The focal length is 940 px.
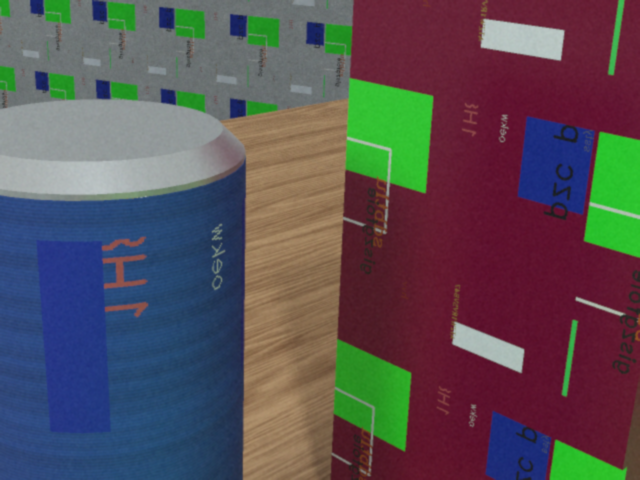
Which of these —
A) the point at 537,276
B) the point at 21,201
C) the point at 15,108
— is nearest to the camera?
the point at 21,201

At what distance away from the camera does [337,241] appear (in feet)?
1.636

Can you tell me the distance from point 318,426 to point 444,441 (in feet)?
0.326

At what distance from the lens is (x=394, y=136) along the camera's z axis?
223 mm

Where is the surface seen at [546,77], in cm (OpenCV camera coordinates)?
(4.6, -3.3, 19.1)

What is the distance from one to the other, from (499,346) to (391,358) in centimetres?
3.4

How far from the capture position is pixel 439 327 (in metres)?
0.226

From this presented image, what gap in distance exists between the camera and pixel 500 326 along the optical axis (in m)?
0.213

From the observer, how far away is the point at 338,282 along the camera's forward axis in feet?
1.466

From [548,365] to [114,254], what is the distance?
4.12 inches

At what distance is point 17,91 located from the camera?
10.528 feet

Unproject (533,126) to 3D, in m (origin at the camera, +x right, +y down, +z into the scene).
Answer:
(0.044, -0.024, 0.196)

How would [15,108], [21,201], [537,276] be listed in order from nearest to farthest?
[21,201], [15,108], [537,276]

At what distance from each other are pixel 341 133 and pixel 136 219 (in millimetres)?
580

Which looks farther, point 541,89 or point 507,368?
point 507,368

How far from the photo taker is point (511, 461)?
22.0cm

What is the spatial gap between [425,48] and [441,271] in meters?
0.052

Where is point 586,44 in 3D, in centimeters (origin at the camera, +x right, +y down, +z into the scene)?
(5.2, -3.8, 18.3)

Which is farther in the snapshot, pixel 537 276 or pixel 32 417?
pixel 537 276

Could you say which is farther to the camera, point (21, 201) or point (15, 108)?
point (15, 108)

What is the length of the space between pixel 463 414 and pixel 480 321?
0.026 metres

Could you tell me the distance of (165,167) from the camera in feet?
0.489

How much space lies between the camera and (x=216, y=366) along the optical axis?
0.547 ft
